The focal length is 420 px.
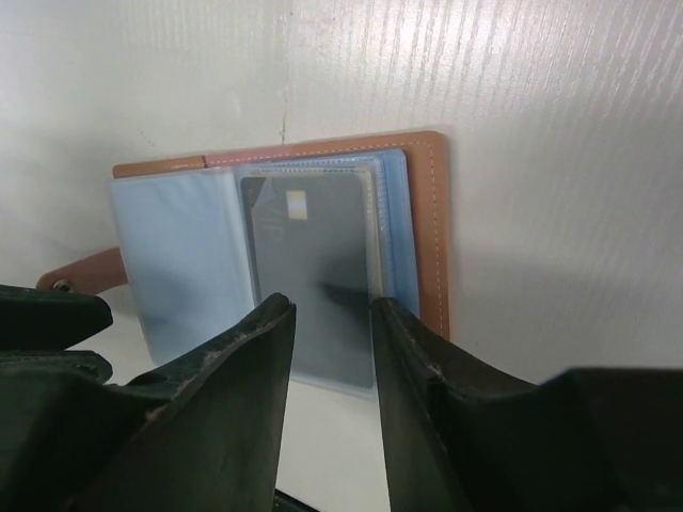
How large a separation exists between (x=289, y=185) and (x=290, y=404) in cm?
11.0

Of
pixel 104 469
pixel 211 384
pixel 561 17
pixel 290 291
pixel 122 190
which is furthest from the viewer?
pixel 122 190

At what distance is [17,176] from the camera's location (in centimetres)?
24.2

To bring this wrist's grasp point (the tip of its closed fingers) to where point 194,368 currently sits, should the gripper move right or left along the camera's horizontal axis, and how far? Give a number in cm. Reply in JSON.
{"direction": "left", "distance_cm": 2.5}

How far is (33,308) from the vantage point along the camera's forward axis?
17.9 cm

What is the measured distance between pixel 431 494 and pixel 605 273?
9.8cm

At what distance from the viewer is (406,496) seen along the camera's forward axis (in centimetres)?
8.4

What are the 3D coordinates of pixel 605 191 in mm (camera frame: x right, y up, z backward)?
(80, 18, -125)

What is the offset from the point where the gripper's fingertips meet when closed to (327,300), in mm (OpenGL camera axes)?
(-2, 0, -17)

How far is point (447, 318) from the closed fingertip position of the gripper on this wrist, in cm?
4.3

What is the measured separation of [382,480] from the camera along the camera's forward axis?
195 millimetres

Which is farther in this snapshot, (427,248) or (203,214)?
(203,214)

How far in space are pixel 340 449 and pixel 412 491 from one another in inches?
5.21

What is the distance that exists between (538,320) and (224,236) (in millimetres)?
126

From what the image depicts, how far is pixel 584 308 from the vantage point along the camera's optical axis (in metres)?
0.137

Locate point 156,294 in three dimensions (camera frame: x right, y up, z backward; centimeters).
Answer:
(-9.1, -2.1, -20.7)

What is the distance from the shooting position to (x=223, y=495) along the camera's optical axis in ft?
0.234

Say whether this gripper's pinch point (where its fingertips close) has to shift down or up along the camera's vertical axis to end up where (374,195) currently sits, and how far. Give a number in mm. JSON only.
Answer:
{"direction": "up", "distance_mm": 38}

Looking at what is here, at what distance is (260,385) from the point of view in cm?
9.1

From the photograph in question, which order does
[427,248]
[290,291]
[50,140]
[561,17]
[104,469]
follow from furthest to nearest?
1. [50,140]
2. [290,291]
3. [427,248]
4. [561,17]
5. [104,469]

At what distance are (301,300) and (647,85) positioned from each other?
5.22 inches

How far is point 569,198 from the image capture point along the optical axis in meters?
0.129

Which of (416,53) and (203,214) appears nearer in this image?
(416,53)

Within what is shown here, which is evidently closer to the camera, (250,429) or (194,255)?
(250,429)

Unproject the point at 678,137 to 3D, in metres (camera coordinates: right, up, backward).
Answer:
(0.093, 0.032, -0.114)

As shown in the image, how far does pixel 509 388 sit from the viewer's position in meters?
0.070

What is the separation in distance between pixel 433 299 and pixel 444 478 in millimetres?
92
